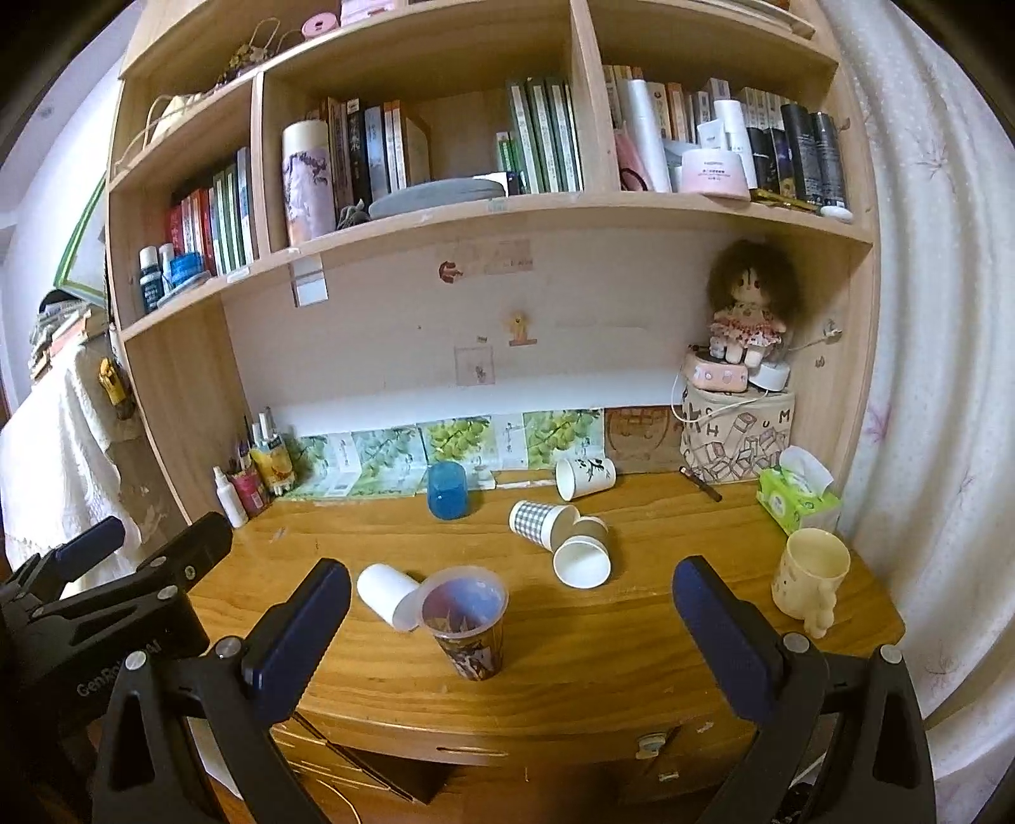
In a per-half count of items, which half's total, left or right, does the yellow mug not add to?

left

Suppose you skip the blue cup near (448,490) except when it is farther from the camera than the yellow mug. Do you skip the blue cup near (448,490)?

no

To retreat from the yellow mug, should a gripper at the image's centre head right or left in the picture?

left

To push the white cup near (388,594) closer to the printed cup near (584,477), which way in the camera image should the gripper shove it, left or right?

right

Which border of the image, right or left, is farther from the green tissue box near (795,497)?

left

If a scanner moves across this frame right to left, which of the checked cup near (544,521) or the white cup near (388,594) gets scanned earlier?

the checked cup

